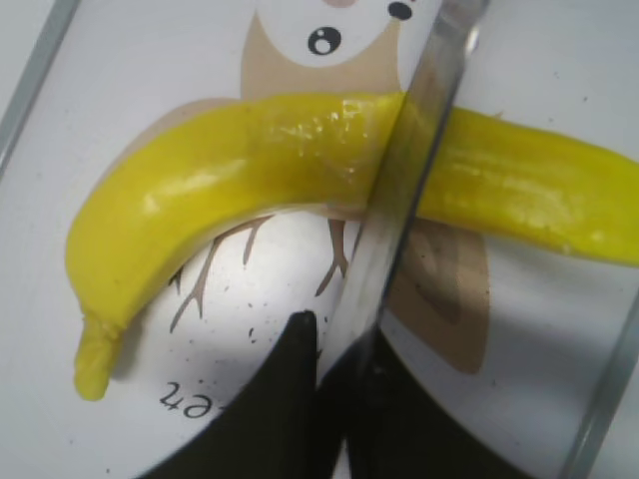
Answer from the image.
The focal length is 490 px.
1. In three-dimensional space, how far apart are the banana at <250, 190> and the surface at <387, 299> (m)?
0.055 meters
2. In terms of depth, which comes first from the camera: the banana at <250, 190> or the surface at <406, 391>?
the surface at <406, 391>
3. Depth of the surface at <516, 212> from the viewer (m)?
0.109 meters
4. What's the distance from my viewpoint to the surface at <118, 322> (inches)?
4.8 inches
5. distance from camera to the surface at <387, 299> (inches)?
5.5 inches
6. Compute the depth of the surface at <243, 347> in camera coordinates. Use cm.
14.4 centimeters
